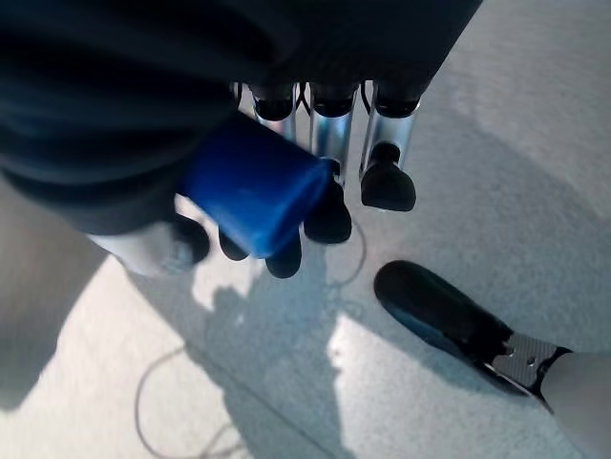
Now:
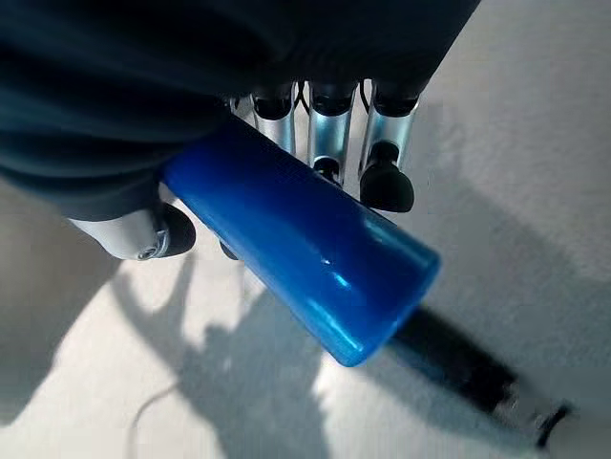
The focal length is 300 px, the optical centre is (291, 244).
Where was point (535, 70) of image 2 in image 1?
[536, 19]
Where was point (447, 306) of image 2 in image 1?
[447, 268]
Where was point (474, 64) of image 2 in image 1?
hidden
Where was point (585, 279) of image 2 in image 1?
[590, 235]
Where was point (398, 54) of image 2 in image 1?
on the gripper
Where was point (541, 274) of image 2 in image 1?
[544, 232]
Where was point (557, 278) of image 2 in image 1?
[560, 235]
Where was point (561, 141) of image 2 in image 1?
[565, 92]
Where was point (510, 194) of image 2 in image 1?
[511, 151]
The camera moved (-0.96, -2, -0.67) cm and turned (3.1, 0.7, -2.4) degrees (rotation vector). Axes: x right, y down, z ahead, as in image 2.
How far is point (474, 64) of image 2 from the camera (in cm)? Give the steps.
Match in image 1: hidden, so can't triangulate
Depth ~ 45.5 cm
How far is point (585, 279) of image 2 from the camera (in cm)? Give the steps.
Match in image 1: (590, 235)
Lens distortion: small
Corrected for the turn = (590, 235) rotated by (-3.1, -0.7, 2.4) degrees = (583, 264)
Shift in y = 264 - 279 = -15 px
Pixels from centre = 264 - 244 = 20 px
Depth = (focal length * move down - pixels from centre * move ahead) / shift = (300 * (-2) - 20 * (-0.67)) / (-15) = (-600 - (-13.4)) / (-15) = -586.6 / (-15) = 39.1 cm
